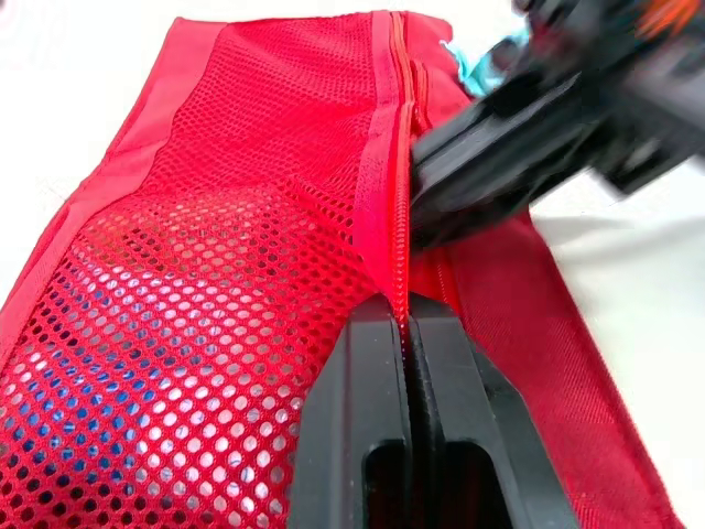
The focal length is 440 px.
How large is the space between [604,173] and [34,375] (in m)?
0.157

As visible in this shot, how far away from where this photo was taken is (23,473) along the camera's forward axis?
0.087 m

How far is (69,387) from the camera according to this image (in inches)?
3.77

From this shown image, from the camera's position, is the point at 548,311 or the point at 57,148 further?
the point at 57,148

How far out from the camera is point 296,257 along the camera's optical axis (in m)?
0.117

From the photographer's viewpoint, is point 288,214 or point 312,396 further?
point 288,214

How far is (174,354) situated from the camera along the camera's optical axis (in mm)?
99

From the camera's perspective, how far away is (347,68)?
18.4cm

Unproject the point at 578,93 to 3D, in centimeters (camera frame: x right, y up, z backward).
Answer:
(5.2, 4.1, -9.9)

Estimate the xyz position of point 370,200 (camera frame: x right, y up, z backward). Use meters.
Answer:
(0.004, 0.018, -0.115)

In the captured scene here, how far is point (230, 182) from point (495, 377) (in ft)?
0.369

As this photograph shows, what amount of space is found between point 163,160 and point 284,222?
0.226ft

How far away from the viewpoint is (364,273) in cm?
10.8

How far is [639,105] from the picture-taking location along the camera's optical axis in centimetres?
9.3

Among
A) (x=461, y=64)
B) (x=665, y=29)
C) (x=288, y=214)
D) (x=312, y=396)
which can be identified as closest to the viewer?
(x=312, y=396)

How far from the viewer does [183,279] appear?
4.49 inches

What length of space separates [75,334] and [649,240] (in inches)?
6.76

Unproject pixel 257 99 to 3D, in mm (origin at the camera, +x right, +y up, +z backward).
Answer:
(-41, 69, -178)

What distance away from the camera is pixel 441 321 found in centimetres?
7.3

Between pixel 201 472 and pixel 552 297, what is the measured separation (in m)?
0.109

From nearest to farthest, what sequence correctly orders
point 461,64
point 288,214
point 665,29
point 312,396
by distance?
point 312,396
point 665,29
point 288,214
point 461,64

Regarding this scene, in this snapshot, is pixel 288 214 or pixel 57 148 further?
pixel 57 148

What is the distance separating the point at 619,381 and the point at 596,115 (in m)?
0.067
